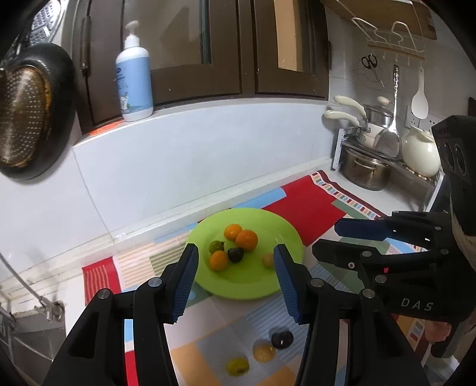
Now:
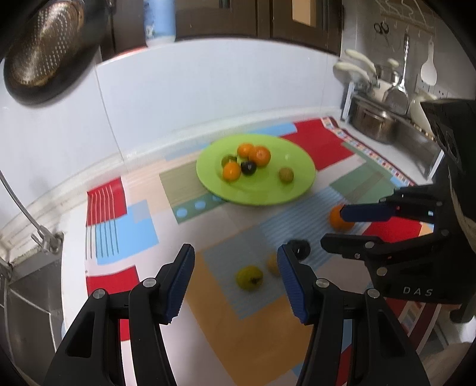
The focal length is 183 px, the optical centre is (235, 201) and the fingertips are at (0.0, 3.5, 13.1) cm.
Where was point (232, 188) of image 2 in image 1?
[220, 279]
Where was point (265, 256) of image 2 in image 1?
[252, 344]
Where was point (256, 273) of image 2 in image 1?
[242, 364]
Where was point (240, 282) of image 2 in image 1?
[229, 370]
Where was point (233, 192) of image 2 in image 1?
[221, 285]
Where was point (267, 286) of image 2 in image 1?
[253, 370]
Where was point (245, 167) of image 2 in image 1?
[232, 255]
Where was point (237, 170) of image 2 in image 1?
[224, 260]
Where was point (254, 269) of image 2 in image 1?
[241, 361]
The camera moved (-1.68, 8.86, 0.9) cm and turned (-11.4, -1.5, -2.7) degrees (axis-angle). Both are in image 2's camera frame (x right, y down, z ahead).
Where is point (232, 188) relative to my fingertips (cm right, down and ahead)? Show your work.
Match in image 1: (220, 279)
Lens distortion: too large to triangulate
Estimated depth ~ 28.7 cm
Right of the camera = (x - centre x) * depth / focal length = (232 - 235) * 28.7 / 183 = -0.5 cm
Down from the camera = (y - centre y) * depth / focal length = (188 - 201) * 28.7 / 183 = -2.0 cm
Offset = (right, down, depth) - fingertips = (-0.5, -2.0, 28.7) - (0.0, 3.5, 13.1) = (-0.5, -5.5, 15.6) cm
Between the fingers? no
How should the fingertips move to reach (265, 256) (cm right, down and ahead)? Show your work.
Match in image 1: (252, 344)
Lens distortion: too large to triangulate
Estimated depth ~ 21.9 cm
Right of the camera ~ 3.7 cm
Down from the camera ~ 6.8 cm
Offset = (right, down, depth) - fingertips = (3.7, 6.8, 21.9) - (0.0, 3.5, 13.1) = (3.7, 3.3, 8.8) cm
Between the fingers? no
